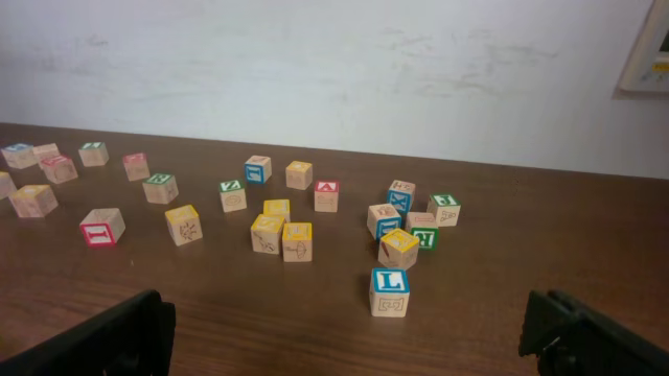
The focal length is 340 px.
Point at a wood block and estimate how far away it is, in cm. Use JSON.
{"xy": [161, 191], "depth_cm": 45.3}
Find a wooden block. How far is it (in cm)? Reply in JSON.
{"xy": [182, 217], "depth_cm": 38.0}
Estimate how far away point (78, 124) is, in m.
0.707
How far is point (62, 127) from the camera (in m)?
0.717
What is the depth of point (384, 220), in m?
0.390
